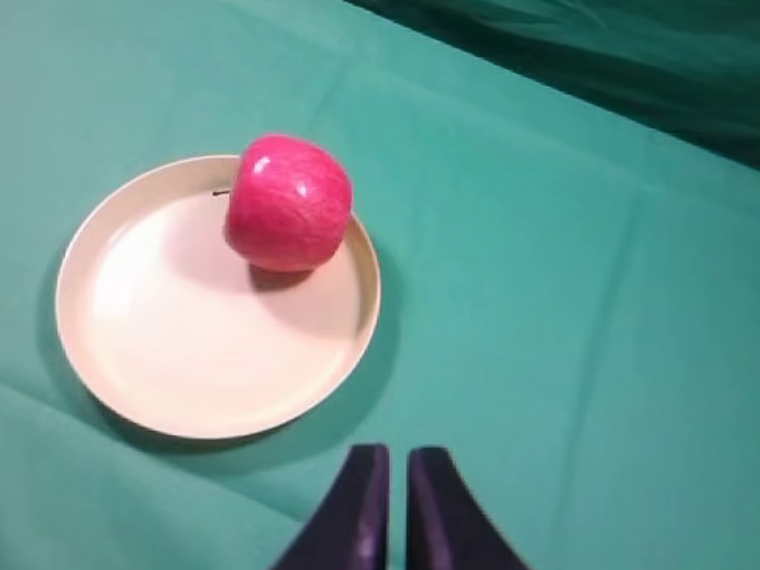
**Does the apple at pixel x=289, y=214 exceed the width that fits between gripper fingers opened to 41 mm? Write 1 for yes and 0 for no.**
1

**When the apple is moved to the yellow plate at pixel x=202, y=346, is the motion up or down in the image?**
down

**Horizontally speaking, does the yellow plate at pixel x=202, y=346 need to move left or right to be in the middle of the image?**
right

